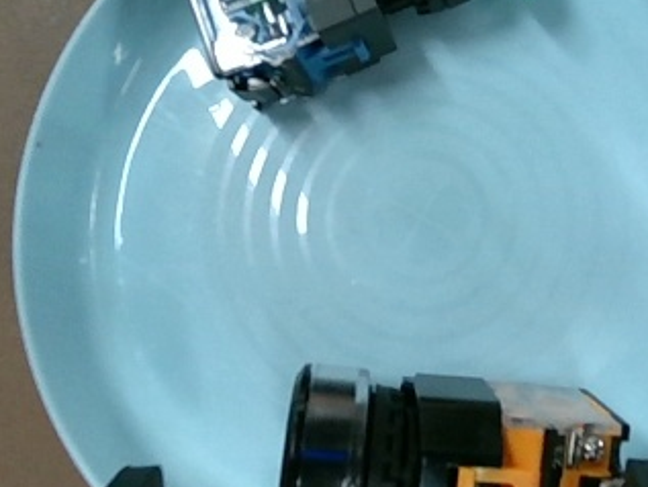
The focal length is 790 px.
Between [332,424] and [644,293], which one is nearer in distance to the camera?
[332,424]

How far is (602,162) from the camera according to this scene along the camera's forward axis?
187 mm

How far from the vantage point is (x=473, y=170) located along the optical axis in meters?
0.193

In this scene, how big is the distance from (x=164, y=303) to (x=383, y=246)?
0.055m

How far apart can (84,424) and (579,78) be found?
0.465 ft

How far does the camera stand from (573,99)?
7.45 inches

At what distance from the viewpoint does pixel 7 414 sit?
0.211 meters

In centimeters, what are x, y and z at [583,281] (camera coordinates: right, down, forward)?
(6.2, 0.9, 18.5)

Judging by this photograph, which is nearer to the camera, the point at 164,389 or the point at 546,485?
the point at 546,485

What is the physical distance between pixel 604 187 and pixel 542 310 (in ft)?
0.110

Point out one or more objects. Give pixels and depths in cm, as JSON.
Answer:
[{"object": "switch", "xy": [452, 467], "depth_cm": 15.1}, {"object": "plate", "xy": [463, 236], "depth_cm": 19.2}]

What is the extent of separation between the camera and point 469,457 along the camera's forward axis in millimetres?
151

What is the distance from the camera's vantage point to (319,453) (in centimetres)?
15.4

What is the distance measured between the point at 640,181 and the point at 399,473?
0.297ft

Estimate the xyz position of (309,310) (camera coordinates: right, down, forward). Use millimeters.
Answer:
(-3, 16, 197)

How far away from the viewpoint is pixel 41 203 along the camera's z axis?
0.646 ft

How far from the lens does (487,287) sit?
190mm

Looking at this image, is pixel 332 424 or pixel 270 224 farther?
pixel 270 224
